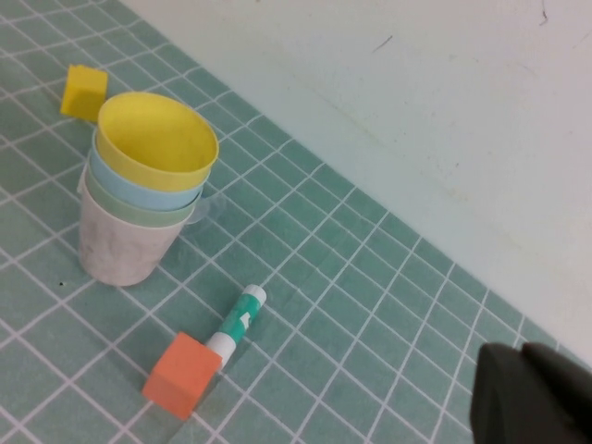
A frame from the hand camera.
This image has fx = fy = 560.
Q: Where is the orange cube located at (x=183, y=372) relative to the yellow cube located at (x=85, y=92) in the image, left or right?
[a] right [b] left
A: a
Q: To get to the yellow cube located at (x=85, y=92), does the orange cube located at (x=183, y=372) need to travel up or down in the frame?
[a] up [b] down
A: a
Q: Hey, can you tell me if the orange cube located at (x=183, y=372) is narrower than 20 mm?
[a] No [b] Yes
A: a
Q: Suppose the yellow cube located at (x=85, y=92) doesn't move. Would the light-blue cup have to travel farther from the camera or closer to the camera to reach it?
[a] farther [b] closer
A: a
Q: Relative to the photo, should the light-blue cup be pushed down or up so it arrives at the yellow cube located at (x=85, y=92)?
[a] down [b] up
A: b
